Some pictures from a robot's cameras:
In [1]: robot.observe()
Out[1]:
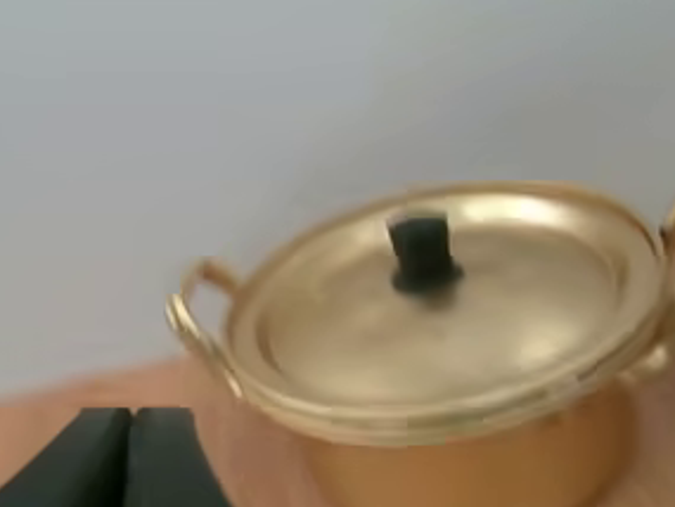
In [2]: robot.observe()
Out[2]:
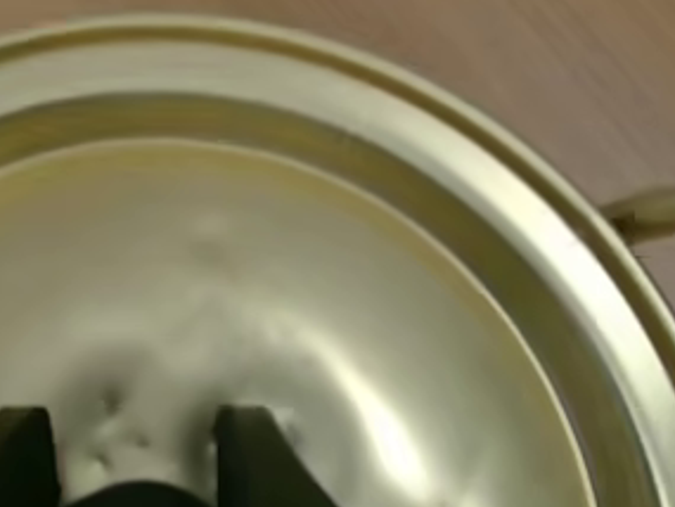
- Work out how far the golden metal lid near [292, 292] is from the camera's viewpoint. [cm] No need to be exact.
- The golden metal lid near [292, 292] sits about 14 centimeters away.
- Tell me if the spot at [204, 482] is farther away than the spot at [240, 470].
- yes
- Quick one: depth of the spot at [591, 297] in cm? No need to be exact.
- Maybe 14 centimeters.
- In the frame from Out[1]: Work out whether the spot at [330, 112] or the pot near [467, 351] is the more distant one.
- It's the spot at [330, 112].
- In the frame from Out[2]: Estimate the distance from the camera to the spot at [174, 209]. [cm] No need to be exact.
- Approximately 14 centimeters.
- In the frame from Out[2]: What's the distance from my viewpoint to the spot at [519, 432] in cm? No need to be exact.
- That's 14 centimeters.
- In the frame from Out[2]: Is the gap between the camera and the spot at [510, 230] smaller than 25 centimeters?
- yes
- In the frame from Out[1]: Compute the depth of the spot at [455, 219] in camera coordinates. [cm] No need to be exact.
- 41 centimeters.
